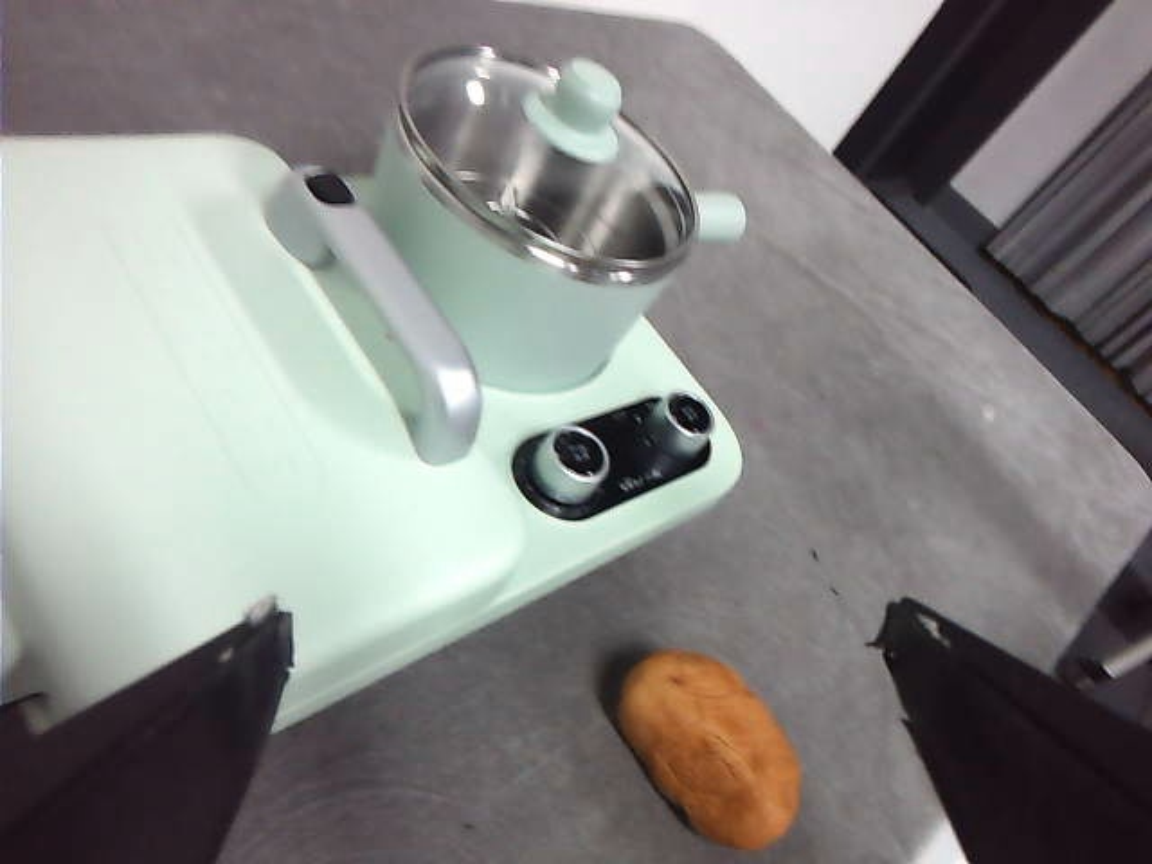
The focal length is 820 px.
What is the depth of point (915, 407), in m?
0.705
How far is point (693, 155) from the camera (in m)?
0.818
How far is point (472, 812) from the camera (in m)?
0.338
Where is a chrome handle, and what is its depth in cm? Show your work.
Location: (314, 215)
Opposite edges: (292, 172), (470, 445)
Apparent size = √((470 − 292)² + (445 − 172)²) = 326 px
Physical size ≈ 13.6 cm
Distance = focal length × physical size ÷ apparent size = 820 × 13.6 ÷ 326 = 34.2 cm
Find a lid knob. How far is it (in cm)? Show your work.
Location: (573, 116)
Opposite edges: (553, 144), (616, 80)
Apparent size = √((616 − 553)² + (144 − 80)²) = 90 px
Physical size ≈ 4.3 cm
Distance = focal length × physical size ÷ apparent size = 820 × 4.3 ÷ 90 = 39.2 cm
